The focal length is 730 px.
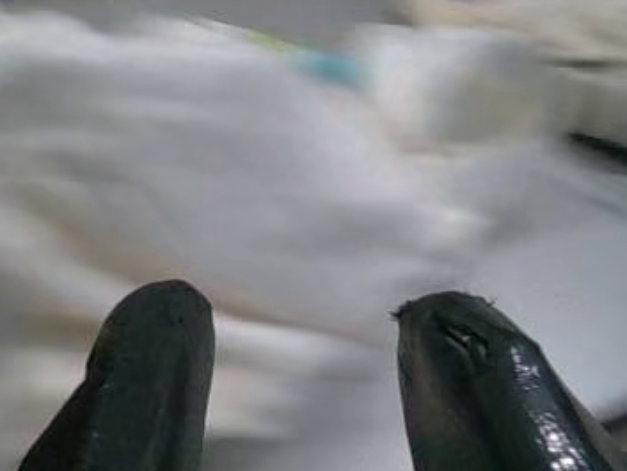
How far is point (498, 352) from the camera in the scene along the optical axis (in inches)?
3.02

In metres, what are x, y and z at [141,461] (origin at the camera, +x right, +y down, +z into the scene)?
(-0.015, 0.020, 0.061)

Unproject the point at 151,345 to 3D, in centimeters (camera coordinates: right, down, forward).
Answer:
(-1.8, 1.2, 7.6)

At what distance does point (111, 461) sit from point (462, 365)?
38mm

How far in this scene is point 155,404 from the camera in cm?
6.7

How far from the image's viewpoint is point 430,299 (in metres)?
0.093

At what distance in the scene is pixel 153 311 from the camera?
0.278ft

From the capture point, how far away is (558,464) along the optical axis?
6.3cm

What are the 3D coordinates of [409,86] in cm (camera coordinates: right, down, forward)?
(4.4, -7.0, 34.7)

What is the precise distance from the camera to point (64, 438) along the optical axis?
0.064m

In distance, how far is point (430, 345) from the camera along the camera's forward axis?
85 mm

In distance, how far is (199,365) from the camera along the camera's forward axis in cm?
8.1

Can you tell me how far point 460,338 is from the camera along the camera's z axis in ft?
0.265
